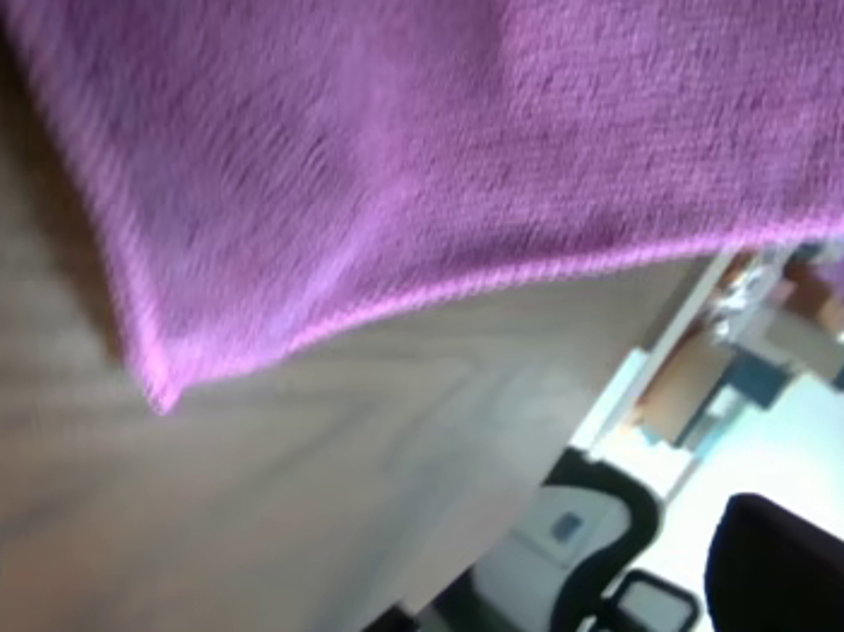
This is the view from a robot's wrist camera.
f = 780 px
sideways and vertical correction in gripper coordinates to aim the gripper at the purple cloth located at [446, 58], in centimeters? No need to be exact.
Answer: Right by 2 cm, then up by 4 cm
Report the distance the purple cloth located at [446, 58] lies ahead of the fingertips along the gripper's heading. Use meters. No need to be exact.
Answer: 0.06 m
